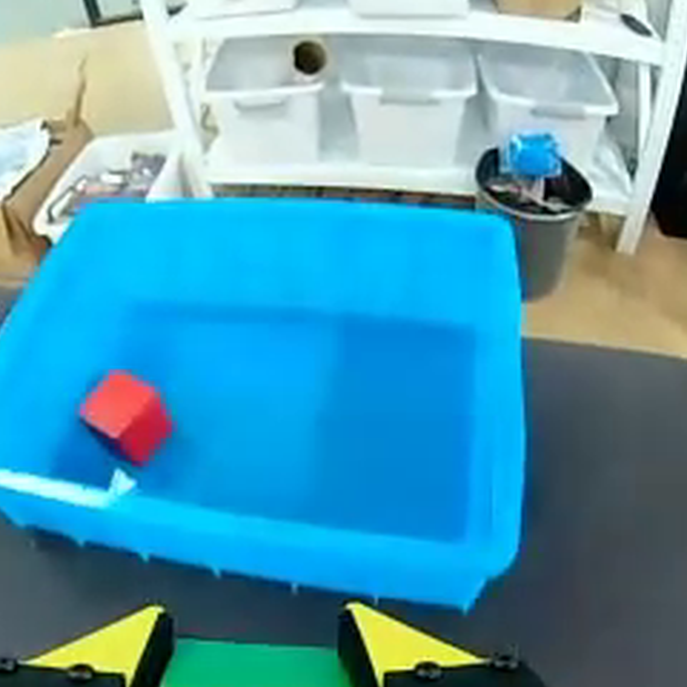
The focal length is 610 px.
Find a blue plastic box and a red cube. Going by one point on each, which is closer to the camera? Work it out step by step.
Blue plastic box: pixel (324, 344), depth ≈ 31.4 cm
Red cube: pixel (121, 413), depth ≈ 27.1 cm
Compare the depths: 27.1 < 31.4
Closer to the camera: red cube
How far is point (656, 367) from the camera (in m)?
0.282
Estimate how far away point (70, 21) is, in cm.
277.2
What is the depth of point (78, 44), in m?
2.503
